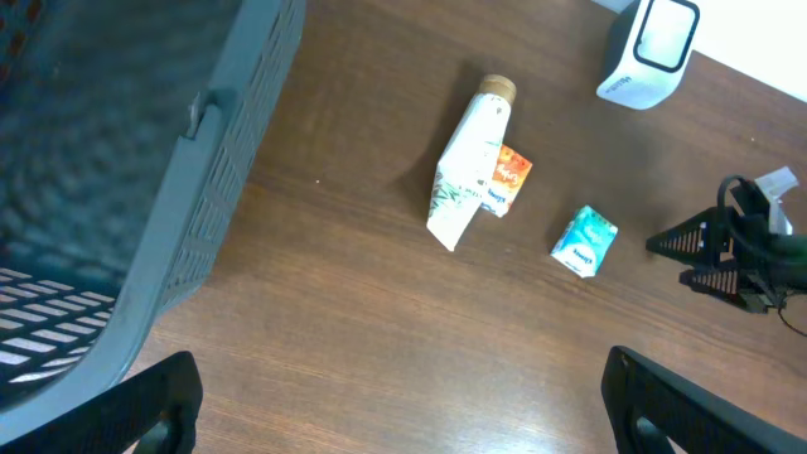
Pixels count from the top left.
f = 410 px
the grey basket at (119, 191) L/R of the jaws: left
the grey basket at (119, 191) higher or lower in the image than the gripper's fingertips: higher
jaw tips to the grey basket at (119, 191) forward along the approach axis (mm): 317
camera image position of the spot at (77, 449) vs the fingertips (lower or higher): lower
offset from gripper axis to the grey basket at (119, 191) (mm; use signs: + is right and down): -293, 76
